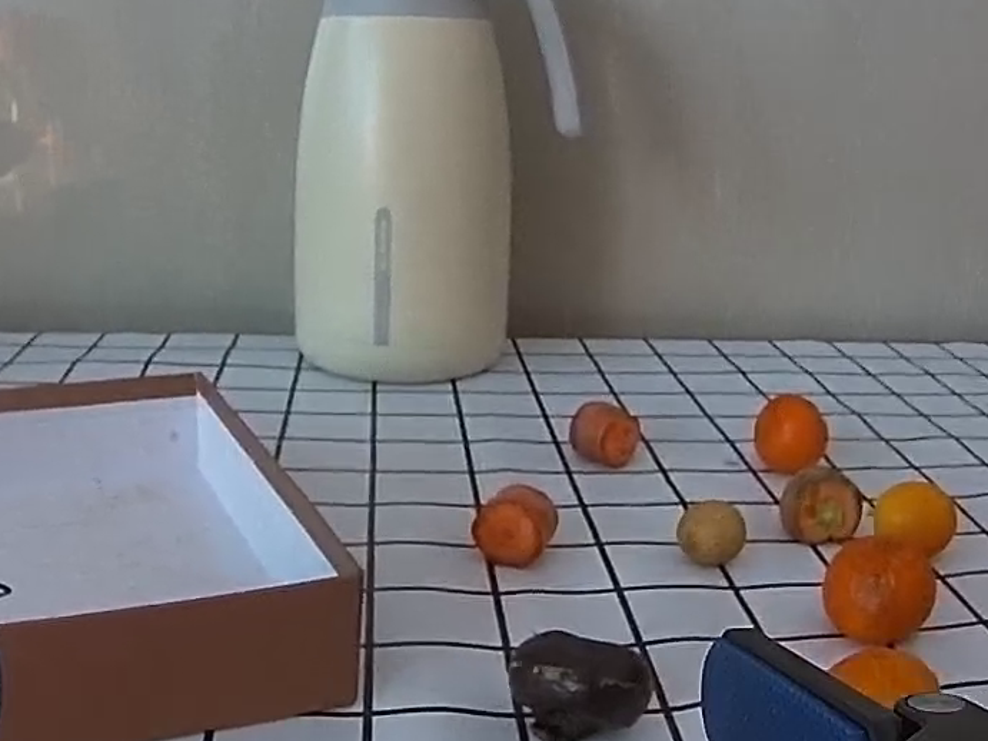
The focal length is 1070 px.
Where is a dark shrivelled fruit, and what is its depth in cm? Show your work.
Location: (582, 687)
Edges: (512, 703), (647, 660)
Size in the image = sqrt((647 - 512)^2 + (703 - 660)^2) = 142 px
Real size: about 4.2 cm
Depth = focal length * real size / size in the image = 1070 * 4.2 / 142 = 31.6 cm
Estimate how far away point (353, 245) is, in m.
0.624
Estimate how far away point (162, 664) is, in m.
0.299
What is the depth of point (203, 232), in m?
0.770
